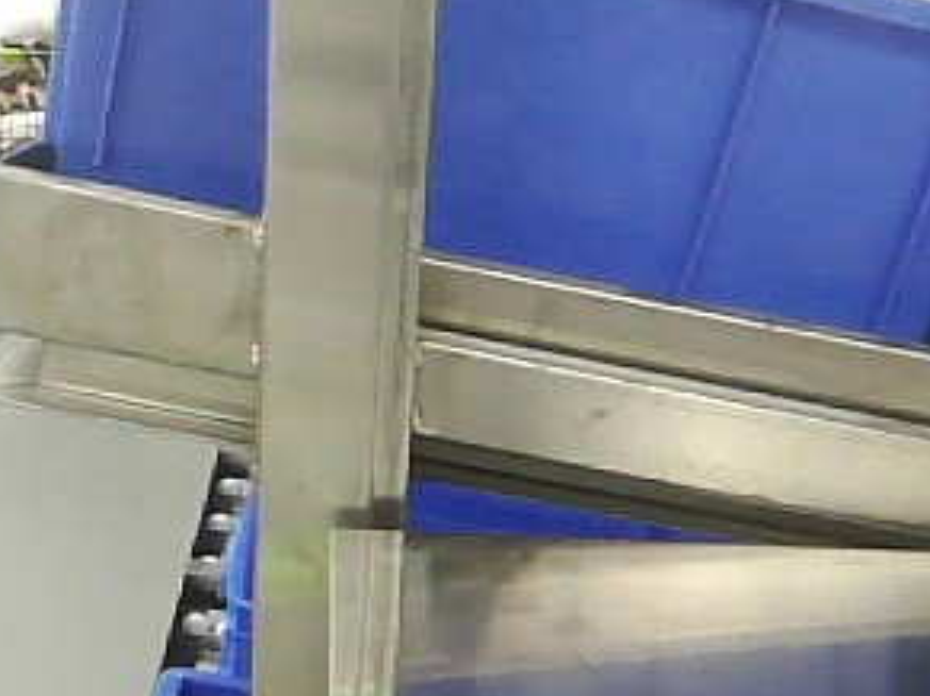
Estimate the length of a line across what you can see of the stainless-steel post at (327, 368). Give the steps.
Real span ≈ 5.9 cm
Edge pixels: (264, 366), (414, 371)
Span in the image = √((414 - 264)² + (371 - 366)²) = 150 px
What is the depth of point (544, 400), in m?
0.634
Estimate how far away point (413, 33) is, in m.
0.576
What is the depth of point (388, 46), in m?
0.576
